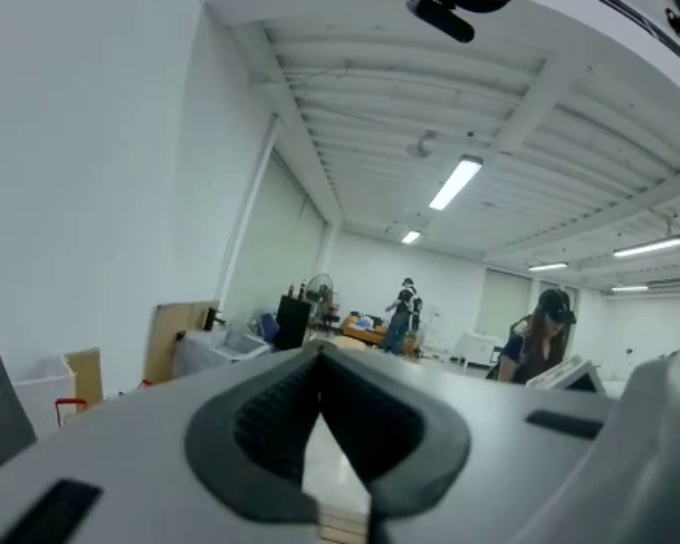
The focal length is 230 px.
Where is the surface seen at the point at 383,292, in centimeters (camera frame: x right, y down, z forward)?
(98.8, 46.8, 536.2)

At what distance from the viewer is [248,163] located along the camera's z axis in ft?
5.170

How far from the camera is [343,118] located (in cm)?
184.3

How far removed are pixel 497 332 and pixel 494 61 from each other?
19.118 feet

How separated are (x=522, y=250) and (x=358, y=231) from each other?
137.17 inches

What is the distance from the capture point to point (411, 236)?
4.413 m

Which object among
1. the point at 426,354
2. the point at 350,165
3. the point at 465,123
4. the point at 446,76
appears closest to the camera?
the point at 446,76

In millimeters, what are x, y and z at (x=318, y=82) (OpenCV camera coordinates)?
(-139, -1445, 1439)

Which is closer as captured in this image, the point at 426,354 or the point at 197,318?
the point at 197,318

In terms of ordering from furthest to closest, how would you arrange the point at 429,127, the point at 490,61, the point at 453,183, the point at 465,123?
the point at 453,183
the point at 429,127
the point at 465,123
the point at 490,61

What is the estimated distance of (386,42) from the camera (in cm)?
99.1

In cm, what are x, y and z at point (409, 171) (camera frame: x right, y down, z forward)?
(84.0, -115.9, 254.4)

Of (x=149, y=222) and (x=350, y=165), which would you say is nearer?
(x=149, y=222)

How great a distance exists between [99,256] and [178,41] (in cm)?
106.8

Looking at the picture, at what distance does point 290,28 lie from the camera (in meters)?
0.963

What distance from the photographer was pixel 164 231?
3.326 ft

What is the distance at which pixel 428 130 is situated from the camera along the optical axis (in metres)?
1.744

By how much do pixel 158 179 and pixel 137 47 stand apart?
2.012ft

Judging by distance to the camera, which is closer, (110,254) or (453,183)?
(110,254)

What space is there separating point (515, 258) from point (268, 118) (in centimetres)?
575.4

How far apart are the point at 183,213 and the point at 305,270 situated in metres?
3.460

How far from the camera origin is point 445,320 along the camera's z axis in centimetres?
525.2

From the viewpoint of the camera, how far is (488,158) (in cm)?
178.7
